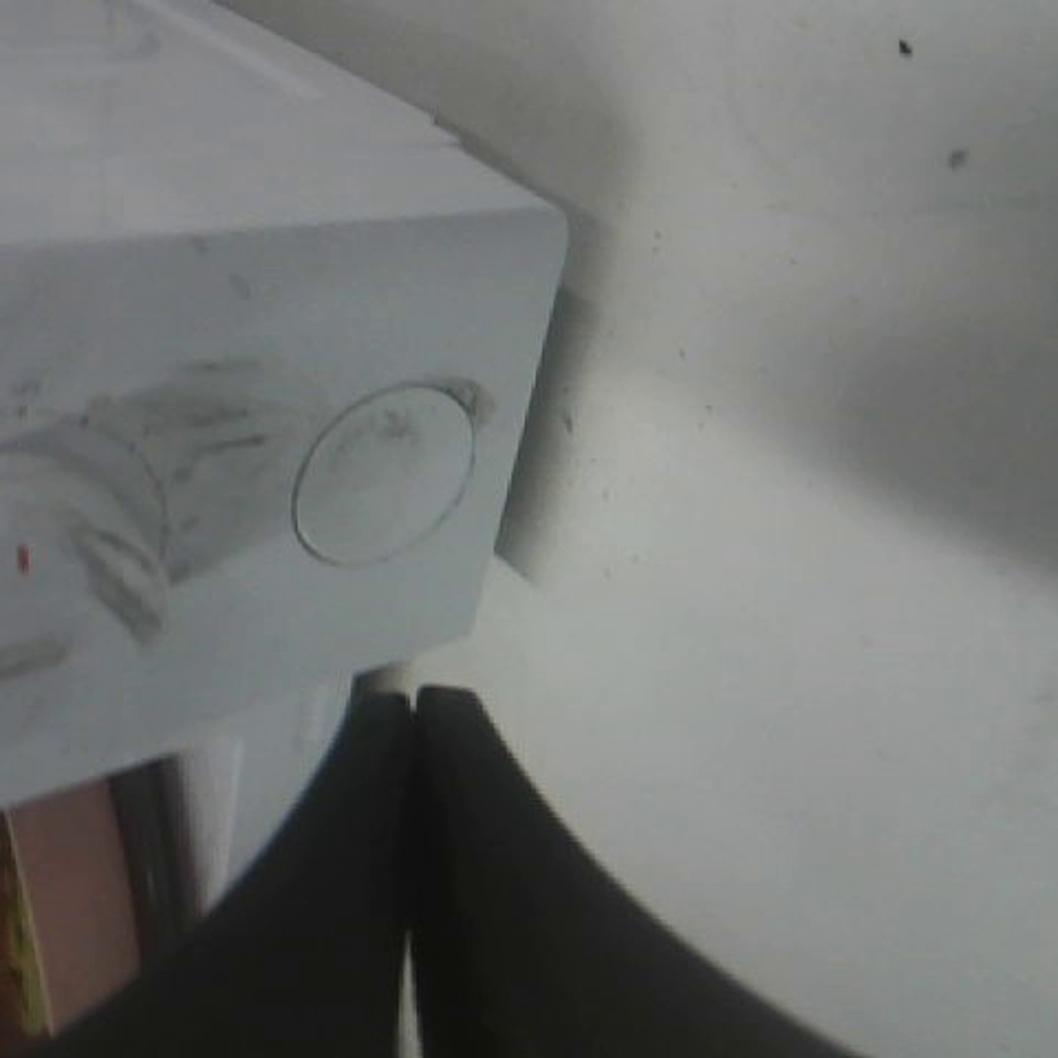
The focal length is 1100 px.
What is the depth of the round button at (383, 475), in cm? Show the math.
Real span ≈ 3.5 cm
Endpoints: (309, 551), (458, 401)
Apparent span = √((458 - 309)² + (551 - 401)²) = 211 px
Distance from the camera = focal length × real span / apparent span = 1100 × 3.5 / 211 = 18.2 cm
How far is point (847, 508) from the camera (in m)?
0.164
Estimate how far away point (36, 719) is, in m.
0.144
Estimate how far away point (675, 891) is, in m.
0.211
